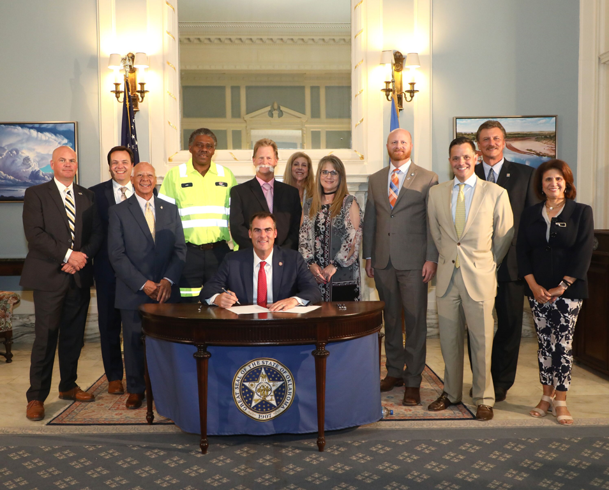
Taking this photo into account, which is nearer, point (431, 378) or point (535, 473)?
point (535, 473)

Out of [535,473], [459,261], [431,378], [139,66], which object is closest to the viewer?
[535,473]

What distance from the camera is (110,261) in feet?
12.5

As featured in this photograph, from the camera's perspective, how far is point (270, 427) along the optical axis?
3.01 m

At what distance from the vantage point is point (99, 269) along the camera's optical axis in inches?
156

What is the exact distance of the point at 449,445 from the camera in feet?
10.0

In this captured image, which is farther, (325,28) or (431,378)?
(325,28)

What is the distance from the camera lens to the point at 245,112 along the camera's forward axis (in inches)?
243

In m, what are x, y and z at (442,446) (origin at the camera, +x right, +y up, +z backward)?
(0.76, -1.10, -3.05)

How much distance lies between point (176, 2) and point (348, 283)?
3.95 meters

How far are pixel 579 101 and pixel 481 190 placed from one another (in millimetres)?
3173

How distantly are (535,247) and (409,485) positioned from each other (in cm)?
174

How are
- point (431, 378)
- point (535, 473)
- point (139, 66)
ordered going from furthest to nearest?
1. point (139, 66)
2. point (431, 378)
3. point (535, 473)

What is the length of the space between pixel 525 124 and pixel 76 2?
191 inches

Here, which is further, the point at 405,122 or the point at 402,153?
the point at 405,122

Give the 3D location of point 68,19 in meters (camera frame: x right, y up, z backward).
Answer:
(-2.45, 2.35, -5.80)

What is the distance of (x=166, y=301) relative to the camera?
3762 millimetres

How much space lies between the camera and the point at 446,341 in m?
3.59

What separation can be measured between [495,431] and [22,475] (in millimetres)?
2569

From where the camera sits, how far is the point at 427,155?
5.87 metres

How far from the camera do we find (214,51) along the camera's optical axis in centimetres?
616

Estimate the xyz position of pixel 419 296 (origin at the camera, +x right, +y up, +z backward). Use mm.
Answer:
(780, -352, -3771)

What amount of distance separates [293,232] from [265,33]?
10.3 feet
